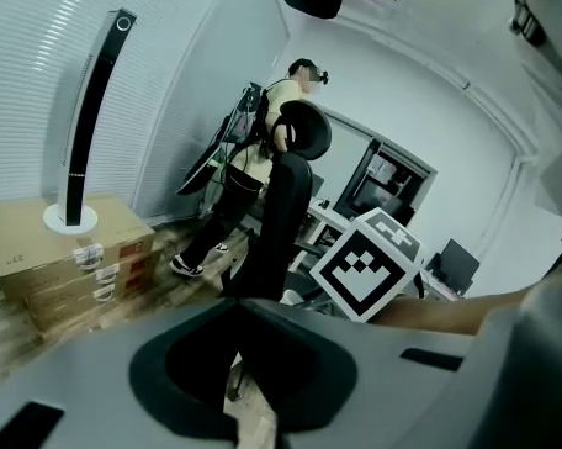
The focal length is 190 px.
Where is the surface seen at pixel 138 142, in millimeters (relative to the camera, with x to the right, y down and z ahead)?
(-844, -493, 843)

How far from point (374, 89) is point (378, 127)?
0.467 m

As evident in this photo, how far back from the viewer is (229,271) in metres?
0.771

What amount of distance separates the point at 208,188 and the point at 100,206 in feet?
4.097

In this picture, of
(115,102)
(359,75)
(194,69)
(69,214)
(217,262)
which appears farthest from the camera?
(359,75)

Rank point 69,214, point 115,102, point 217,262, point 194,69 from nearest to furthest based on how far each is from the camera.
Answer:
point 69,214, point 115,102, point 194,69, point 217,262

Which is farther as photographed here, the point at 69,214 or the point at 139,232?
the point at 139,232

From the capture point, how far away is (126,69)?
0.518 metres

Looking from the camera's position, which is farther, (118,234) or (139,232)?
(139,232)

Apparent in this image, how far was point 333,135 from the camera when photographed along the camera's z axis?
216.2cm

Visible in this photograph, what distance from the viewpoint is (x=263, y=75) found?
1.645 meters

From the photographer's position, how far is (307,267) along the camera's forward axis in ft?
7.666

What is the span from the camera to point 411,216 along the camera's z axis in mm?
1816

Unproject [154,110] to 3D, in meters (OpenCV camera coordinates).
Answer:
(-0.732, -0.685, 0.818)

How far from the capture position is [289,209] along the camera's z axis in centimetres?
45.1

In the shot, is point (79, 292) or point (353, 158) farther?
point (353, 158)

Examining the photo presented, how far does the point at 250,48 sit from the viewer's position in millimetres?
1218

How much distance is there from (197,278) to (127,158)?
94.4 cm

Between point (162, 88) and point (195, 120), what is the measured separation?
42.3cm

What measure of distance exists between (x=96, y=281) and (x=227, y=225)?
30.82 inches

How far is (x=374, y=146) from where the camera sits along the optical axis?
7.090 ft

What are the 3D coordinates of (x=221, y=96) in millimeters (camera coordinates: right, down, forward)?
(-466, -1078, 1291)

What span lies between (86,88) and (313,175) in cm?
206.5
